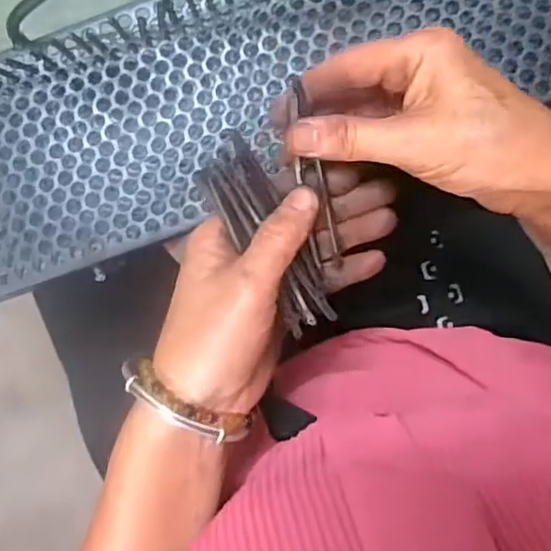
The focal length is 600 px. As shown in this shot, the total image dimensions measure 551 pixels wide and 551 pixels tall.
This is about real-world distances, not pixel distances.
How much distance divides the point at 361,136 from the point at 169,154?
0.419ft

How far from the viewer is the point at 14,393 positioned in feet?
3.589

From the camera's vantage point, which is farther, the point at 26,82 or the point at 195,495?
the point at 26,82

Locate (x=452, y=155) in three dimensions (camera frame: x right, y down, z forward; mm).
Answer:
(74, -52, 256)

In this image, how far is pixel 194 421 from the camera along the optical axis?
0.277 m

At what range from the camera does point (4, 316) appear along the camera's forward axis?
107.1 cm

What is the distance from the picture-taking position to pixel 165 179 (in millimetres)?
345

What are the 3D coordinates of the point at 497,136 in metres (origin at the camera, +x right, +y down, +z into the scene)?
(0.090, -0.058, 0.248)

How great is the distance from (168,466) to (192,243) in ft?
0.331

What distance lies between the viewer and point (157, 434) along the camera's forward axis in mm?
285

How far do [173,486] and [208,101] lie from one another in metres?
0.202

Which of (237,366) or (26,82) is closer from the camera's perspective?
(237,366)

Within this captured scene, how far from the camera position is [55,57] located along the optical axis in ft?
1.109

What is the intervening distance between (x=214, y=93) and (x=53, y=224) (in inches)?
4.80

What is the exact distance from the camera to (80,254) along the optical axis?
34.6 cm

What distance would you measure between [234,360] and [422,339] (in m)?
0.200

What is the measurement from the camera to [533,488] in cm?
25.7

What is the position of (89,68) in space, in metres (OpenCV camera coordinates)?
(-0.112, -0.125, 0.339)

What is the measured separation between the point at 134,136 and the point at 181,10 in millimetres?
81

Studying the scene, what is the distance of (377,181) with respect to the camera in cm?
30.5
